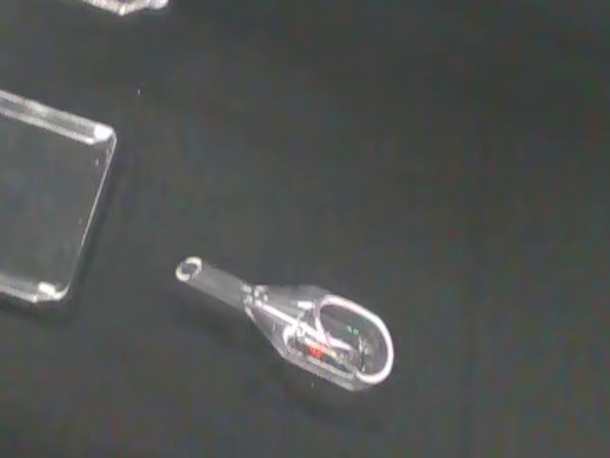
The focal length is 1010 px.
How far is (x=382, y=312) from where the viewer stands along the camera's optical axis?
50.3 cm

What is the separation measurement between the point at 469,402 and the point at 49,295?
20.4cm

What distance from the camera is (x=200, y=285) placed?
472mm

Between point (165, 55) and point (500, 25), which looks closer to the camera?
point (165, 55)

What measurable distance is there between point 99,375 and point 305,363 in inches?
3.77

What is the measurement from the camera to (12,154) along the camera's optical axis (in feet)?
1.55

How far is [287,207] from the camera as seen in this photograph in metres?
0.51

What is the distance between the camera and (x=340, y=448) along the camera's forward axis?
460mm

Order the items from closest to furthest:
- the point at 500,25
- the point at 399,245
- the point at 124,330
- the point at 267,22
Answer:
1. the point at 124,330
2. the point at 399,245
3. the point at 267,22
4. the point at 500,25

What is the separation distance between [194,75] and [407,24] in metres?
0.15

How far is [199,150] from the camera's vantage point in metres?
0.51

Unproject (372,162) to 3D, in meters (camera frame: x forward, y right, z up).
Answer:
(0.548, 0.036, 0.036)

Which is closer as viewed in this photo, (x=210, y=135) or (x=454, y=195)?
(x=210, y=135)

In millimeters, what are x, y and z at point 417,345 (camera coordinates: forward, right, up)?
(501, 54, -57)

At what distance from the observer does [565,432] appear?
50.7 cm

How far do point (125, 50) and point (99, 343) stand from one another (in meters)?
0.17

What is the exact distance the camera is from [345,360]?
472mm

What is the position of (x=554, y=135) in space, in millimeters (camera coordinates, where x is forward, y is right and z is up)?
(607, 144, 55)

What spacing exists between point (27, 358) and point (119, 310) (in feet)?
0.15

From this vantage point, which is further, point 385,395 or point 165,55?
point 165,55

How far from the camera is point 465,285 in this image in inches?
20.85

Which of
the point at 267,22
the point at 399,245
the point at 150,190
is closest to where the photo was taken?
the point at 150,190

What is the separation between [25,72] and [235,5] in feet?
0.43
